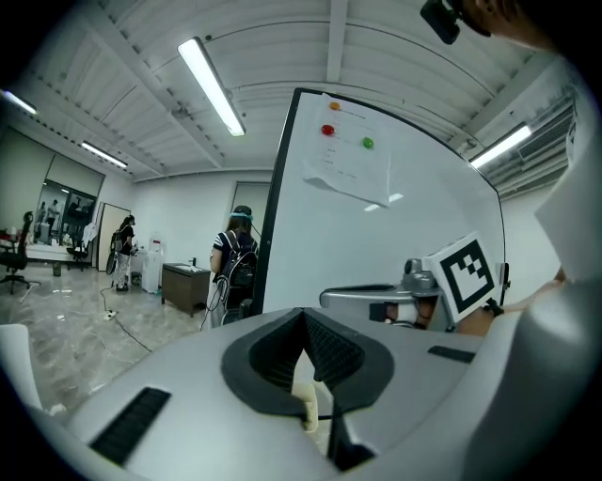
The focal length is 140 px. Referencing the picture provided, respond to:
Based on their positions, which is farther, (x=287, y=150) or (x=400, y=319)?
(x=287, y=150)

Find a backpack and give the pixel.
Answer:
[234, 254]

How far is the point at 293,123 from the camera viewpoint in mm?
282

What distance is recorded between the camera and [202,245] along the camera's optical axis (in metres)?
2.484

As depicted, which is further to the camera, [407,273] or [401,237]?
[401,237]

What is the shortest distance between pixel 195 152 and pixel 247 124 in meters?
1.495

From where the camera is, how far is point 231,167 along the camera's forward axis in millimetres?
2483

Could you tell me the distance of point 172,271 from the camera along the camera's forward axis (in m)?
1.914

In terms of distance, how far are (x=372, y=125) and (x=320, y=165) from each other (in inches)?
8.81

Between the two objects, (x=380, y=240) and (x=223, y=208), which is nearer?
(x=380, y=240)

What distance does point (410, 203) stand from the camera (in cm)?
28.4

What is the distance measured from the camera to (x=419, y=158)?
0.305 m

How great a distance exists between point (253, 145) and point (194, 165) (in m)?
1.676

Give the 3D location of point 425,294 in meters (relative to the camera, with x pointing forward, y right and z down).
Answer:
(0.106, 0.120, 0.052)

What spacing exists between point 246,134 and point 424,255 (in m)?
2.541

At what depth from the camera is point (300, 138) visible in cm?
27.8

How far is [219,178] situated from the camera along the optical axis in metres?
2.639

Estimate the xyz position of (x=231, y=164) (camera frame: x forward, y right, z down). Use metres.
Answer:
(2.493, -1.396, -1.532)
